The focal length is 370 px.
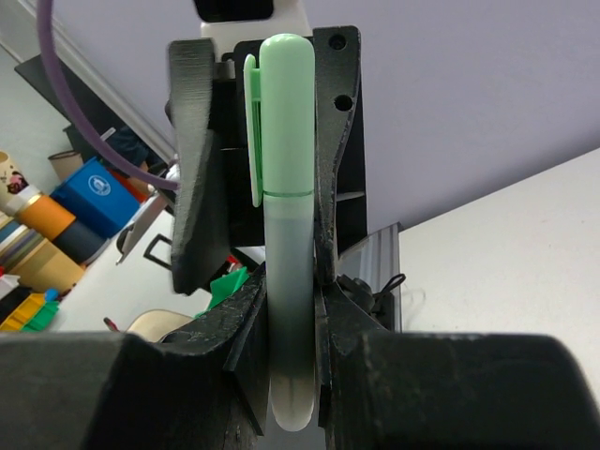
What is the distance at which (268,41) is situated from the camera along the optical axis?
9.0cm

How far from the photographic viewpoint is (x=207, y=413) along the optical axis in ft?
0.207

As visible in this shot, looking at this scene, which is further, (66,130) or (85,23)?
(66,130)

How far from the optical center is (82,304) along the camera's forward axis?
2005 mm

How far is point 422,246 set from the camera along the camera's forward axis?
0.721 metres

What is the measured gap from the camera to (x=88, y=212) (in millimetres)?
2446

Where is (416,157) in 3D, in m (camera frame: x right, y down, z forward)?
(0.211, -0.128, 0.710)

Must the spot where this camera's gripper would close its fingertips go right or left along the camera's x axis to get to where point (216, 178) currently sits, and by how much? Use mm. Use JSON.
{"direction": "left", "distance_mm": 33}

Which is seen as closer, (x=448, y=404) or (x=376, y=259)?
(x=448, y=404)

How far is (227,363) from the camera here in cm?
7.5

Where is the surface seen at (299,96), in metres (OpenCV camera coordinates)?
(-0.002, -0.032, 0.093)

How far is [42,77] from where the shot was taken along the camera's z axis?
2.504ft

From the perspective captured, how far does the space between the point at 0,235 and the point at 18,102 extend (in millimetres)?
1017

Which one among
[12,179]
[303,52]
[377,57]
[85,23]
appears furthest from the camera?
[12,179]

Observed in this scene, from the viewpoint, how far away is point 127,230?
846 millimetres

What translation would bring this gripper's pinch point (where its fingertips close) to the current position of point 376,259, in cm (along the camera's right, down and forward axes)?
(15.1, 5.7, 62.5)

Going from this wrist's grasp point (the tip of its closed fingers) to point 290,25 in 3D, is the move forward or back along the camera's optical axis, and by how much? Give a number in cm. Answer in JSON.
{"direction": "forward", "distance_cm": 2.8}

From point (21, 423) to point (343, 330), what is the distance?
60 mm

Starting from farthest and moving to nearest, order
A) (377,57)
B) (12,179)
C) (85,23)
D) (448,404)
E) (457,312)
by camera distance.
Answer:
(12,179) > (85,23) > (377,57) > (457,312) > (448,404)

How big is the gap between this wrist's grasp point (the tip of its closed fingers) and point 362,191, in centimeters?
5.6

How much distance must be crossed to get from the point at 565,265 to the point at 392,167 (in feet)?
1.120

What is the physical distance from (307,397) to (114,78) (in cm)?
77.3

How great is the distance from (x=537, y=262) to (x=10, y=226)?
2.515m

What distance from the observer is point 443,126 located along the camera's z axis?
0.663 metres

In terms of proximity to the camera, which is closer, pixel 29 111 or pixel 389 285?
pixel 389 285

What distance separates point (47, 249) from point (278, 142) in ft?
8.350

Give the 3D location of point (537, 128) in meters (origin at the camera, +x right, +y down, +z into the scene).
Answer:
(0.402, -0.165, 0.637)
